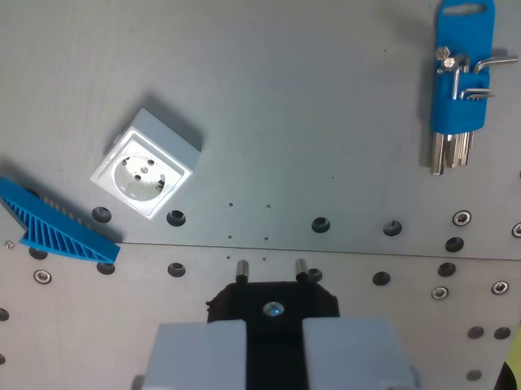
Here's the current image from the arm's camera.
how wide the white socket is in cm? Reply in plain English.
From the image, the width of the white socket is estimated at 6.0 centimetres.
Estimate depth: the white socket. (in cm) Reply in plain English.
The distance between the lens and the white socket is 41.6 centimetres.
